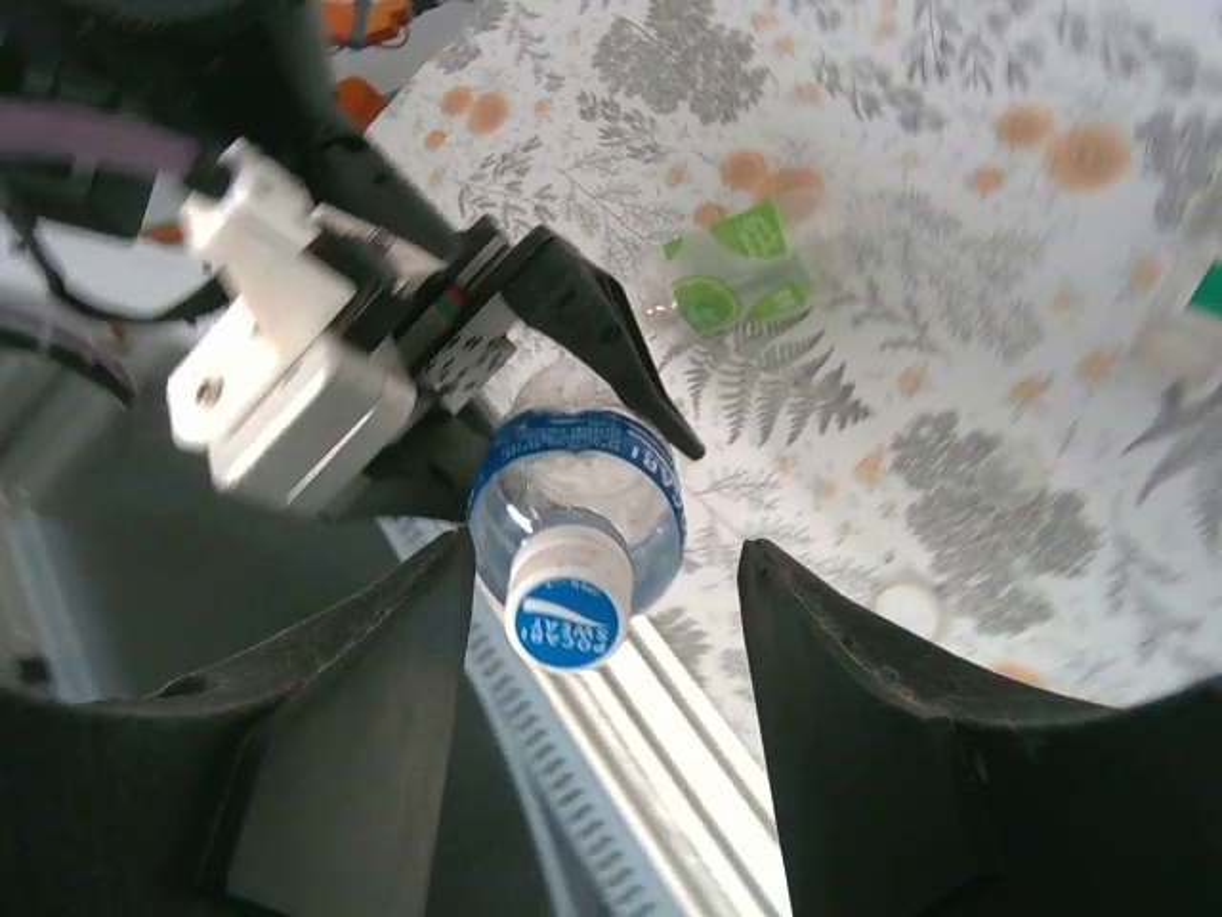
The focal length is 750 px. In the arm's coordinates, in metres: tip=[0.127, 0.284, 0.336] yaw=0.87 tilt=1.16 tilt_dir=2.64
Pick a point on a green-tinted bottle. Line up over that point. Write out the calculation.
Green-tinted bottle: at (737, 268)
Spot straight below the gripper: (846, 613)
Error right in the image: about -0.040 m
Error up in the image: about 0.199 m
Image right, in the arm's axes = (cos(yaw), sin(yaw)) = (cos(0.87), sin(0.87)) = (0.645, 0.764)
Image up, in the arm's axes = (-sin(yaw), cos(yaw)) = (-0.764, 0.645)
Move = error right * image right + error up * image up = -0.040 * (0.645, 0.764) + 0.199 * (-0.764, 0.645) = (-0.178, 0.098) m
Goal = tip + move = (0.127, 0.284) + (-0.178, 0.098) = (-0.051, 0.382) m
Length of the move = sqrt((-0.178)^2 + 0.098^2) = 0.203 m
Lined up already (within 0.02 m)? 0.203 >= 0.02, so no
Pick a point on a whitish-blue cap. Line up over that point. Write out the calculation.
Whitish-blue cap: at (568, 616)
Spot straight below the gripper: (846, 613)
Error right in the image: about -0.019 m
Error up in the image: about -0.011 m
Image right, in the arm's axes = (cos(yaw), sin(yaw)) = (cos(0.87), sin(0.87)) = (0.645, 0.764)
Image up, in the arm's axes = (-sin(yaw), cos(yaw)) = (-0.764, 0.645)
Move = error right * image right + error up * image up = -0.019 * (0.645, 0.764) + (-0.011) * (-0.764, 0.645) = (-0.004, -0.022) m
Goal = tip + move = (0.127, 0.284) + (-0.004, -0.022) = (0.123, 0.262) m
Length of the move = sqrt((-0.004)^2 + (-0.022)^2) = 0.022 m
Lined up already (within 0.02 m)? 0.022 >= 0.02, so no
